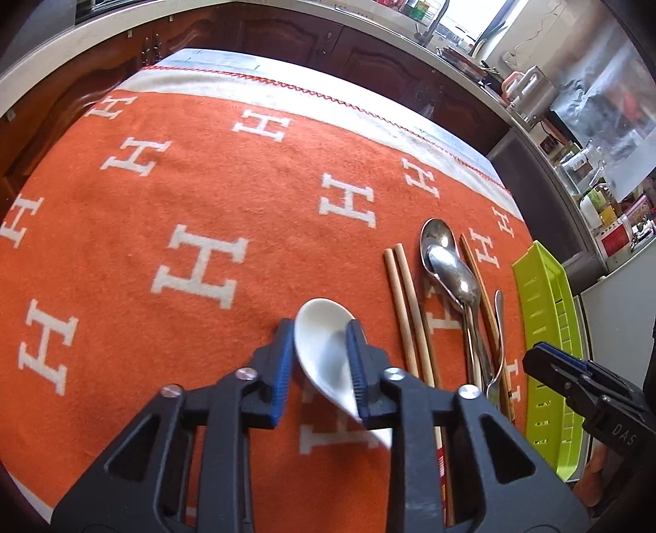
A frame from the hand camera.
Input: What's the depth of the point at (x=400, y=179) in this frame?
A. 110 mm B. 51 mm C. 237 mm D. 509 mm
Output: C
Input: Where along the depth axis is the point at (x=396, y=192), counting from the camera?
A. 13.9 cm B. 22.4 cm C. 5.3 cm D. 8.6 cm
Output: B
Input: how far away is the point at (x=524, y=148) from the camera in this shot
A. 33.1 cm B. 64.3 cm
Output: B
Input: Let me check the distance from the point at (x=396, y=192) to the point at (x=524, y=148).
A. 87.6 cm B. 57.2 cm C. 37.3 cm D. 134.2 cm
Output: A
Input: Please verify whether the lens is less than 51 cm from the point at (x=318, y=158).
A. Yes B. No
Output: A
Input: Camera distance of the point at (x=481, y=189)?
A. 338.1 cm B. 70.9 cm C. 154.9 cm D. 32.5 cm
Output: D
